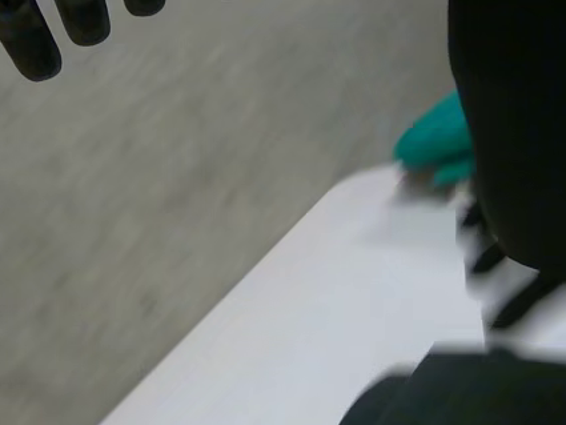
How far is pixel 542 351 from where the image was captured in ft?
1.234

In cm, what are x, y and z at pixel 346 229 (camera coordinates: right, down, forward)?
(8.8, 2.4, 74.6)

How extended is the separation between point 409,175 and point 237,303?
0.316m

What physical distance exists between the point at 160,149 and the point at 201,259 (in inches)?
6.60

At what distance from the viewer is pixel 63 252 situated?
62.0 cm

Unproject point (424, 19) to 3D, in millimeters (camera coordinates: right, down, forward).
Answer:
(338, -466, 1268)

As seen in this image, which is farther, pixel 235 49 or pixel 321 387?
pixel 235 49

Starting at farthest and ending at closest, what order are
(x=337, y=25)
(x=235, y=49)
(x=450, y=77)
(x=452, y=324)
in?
(x=450, y=77) > (x=337, y=25) > (x=235, y=49) > (x=452, y=324)

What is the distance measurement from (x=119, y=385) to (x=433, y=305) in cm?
39.9

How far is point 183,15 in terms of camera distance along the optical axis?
789mm

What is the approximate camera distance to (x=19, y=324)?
57.6 cm

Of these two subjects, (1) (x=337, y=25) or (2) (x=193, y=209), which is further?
(1) (x=337, y=25)

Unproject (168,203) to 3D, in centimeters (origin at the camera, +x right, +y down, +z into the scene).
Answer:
(-16.2, -1.3, 72.9)

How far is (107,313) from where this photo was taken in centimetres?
64.8

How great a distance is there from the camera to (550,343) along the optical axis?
378 mm

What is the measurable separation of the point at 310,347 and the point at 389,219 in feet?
0.790

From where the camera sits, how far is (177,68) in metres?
0.770

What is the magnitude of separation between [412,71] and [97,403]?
950 millimetres

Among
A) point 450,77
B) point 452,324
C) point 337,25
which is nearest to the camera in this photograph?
point 452,324

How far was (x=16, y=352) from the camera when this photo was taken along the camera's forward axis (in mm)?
570

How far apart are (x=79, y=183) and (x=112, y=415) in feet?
0.945

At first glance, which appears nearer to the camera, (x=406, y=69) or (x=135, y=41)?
(x=135, y=41)

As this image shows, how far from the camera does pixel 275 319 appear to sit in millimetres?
621
